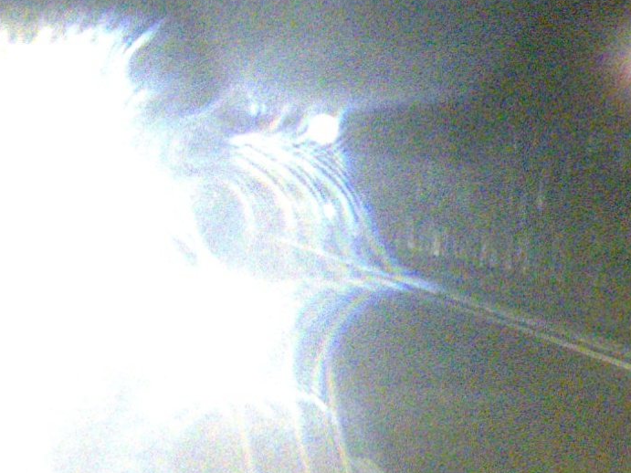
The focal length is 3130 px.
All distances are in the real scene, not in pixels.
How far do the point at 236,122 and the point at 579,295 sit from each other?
33283mm

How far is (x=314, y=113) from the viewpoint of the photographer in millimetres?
67215

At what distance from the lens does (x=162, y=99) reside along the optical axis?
67117 mm

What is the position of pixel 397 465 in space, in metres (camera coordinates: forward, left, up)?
(16.87, -0.44, -1.22)

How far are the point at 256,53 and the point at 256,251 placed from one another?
422cm

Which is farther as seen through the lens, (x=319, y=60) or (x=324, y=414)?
(x=319, y=60)

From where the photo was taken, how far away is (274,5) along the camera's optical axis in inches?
2646

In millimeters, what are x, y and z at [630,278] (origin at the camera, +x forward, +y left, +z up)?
(34081, -3417, -444)

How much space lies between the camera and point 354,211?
6324 cm

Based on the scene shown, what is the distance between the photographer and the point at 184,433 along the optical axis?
1870 centimetres

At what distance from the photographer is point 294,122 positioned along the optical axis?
220ft

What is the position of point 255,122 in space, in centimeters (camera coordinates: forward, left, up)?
(6720, 129, 242)

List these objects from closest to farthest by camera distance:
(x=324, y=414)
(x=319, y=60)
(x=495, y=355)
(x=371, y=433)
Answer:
(x=371, y=433), (x=324, y=414), (x=495, y=355), (x=319, y=60)

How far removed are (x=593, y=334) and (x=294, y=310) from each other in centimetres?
3875

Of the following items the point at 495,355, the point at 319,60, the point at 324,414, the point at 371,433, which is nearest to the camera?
the point at 371,433

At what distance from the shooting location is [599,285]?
35.4 metres

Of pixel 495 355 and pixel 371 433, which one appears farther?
pixel 495 355

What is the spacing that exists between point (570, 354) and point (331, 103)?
127 feet

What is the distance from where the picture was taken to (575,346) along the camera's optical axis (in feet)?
94.2

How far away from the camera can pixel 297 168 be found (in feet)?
221

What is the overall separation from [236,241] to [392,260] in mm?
3385

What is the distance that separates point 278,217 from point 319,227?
0.89 meters
